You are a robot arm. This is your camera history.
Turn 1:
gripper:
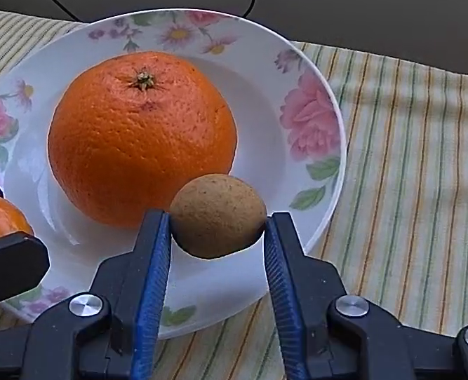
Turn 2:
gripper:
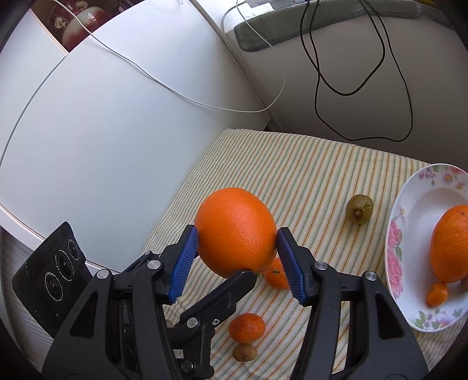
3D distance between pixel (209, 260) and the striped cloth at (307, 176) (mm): 178
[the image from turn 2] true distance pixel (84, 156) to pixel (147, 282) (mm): 309
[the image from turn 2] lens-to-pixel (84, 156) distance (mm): 239
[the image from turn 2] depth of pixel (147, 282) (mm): 61
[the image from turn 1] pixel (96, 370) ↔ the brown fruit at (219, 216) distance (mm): 57
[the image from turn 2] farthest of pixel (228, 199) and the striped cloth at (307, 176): striped cloth at (307, 176)
